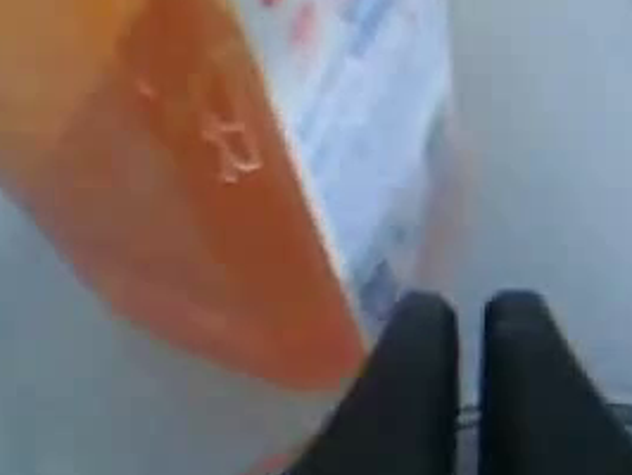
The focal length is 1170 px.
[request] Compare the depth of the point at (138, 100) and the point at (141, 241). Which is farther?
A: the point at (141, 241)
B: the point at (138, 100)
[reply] A
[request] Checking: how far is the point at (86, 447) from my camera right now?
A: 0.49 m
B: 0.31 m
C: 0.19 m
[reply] B
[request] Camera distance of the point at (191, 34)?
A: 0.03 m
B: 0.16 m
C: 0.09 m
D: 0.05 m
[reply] B
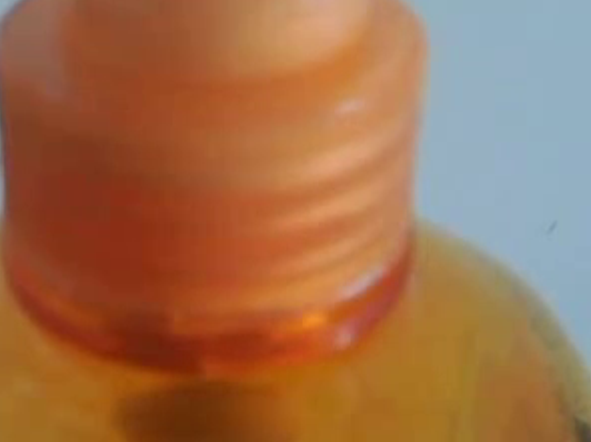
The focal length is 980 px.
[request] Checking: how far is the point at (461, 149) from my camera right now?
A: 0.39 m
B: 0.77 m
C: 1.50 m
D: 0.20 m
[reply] A
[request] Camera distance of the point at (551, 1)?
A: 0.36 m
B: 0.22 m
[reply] A
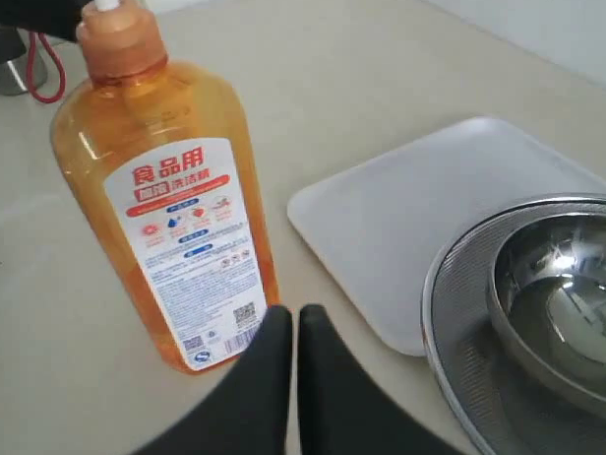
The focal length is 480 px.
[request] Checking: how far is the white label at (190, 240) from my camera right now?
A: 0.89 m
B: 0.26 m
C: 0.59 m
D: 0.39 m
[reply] B
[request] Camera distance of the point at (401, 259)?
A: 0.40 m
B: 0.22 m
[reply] A
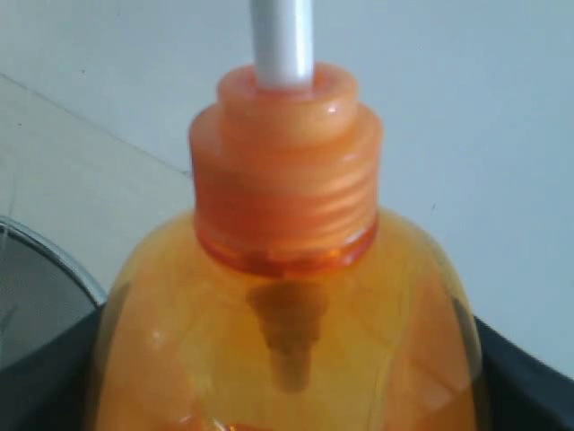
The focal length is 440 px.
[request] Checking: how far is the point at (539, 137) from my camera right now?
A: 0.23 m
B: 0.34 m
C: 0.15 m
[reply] B
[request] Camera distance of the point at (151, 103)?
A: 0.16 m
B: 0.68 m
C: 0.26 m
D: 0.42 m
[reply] D
